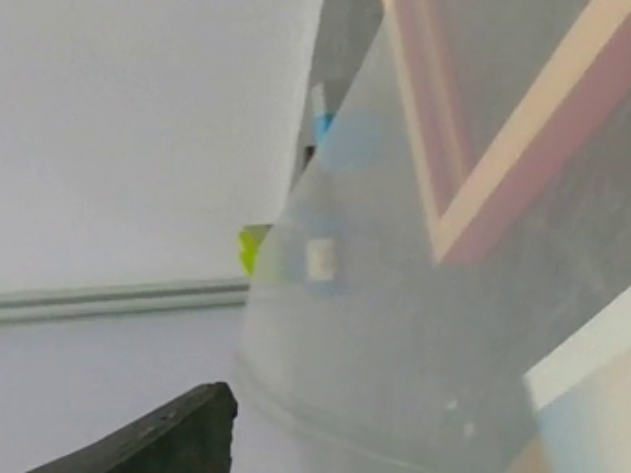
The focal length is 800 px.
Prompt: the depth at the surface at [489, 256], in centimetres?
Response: 33.4 centimetres.

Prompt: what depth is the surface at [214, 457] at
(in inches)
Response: Roughly 5.4 inches.

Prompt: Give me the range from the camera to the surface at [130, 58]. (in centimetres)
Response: It's 69.8 centimetres away.

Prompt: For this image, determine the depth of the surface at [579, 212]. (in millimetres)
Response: Maybe 261 millimetres.

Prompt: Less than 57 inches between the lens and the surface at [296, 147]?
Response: yep

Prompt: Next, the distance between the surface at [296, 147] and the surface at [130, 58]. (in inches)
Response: I'd say 7.2 inches.

